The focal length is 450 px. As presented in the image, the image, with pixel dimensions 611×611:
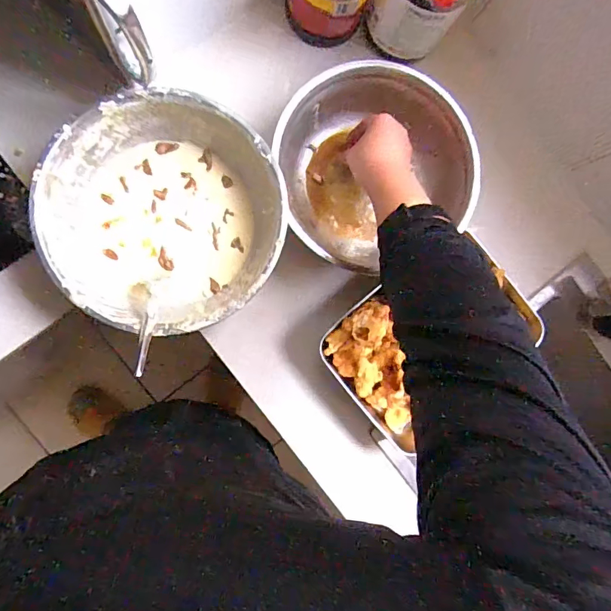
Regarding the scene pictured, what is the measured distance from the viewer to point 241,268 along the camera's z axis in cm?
54.9

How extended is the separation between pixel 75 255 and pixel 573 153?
62.9cm

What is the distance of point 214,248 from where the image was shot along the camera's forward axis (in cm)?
54.7

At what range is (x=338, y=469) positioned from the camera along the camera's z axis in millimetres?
557

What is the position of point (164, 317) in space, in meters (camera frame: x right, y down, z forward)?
(-0.153, 0.013, 0.488)

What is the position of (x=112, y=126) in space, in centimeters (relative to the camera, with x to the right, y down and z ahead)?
(-21.2, -19.6, 49.2)

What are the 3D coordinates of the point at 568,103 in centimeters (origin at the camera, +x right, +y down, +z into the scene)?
(33.6, -25.8, 57.4)

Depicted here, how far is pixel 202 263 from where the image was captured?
54.7 centimetres

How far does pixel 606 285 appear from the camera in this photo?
588 millimetres

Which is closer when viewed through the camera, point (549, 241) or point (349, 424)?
point (349, 424)

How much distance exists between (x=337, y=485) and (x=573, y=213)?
48.3cm

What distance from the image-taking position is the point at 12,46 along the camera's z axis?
52.4 cm

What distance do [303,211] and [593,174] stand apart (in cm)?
37.8

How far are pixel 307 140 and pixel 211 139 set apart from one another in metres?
0.12

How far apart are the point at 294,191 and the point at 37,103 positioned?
323 millimetres

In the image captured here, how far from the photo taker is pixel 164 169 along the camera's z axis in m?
0.54

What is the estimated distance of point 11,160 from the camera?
0.53 metres

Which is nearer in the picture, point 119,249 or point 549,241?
point 119,249

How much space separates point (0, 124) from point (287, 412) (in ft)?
1.60

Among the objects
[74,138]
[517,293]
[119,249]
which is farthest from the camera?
[517,293]

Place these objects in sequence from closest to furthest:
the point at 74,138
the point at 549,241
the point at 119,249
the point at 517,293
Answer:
the point at 74,138 < the point at 119,249 < the point at 517,293 < the point at 549,241

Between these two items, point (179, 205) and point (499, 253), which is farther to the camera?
point (499, 253)

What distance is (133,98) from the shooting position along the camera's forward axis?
0.47m
